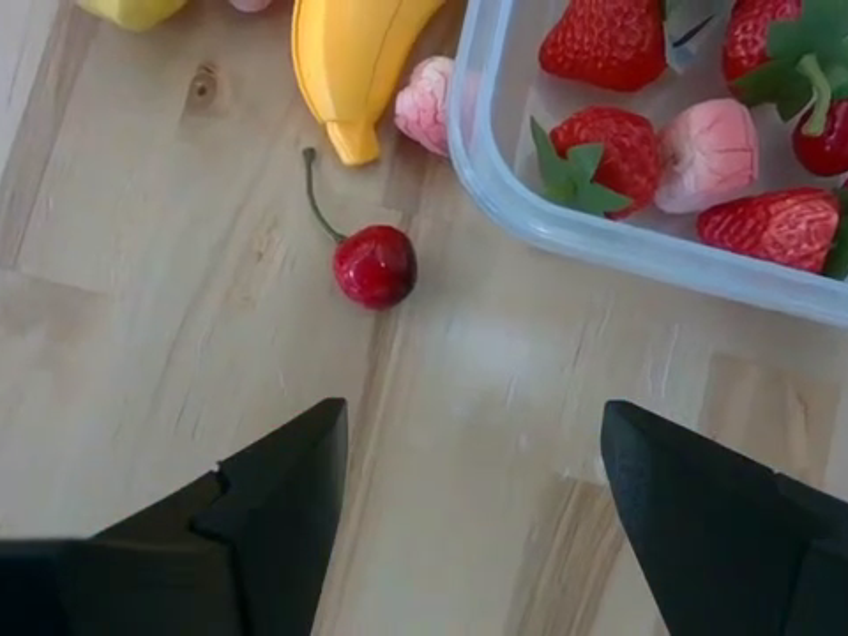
What is the forward (approach-axis) distance from the jaw tips to the cherry at <373, 265> (mm)? No need to be exact. 55 millimetres.
In the image, to point at the cherry at <373, 265>, up or down for the end effector? Up.
Can you confirm the cherry at <373, 265> lies to the right of the end effector? Write 1 for yes and 0 for no. 0
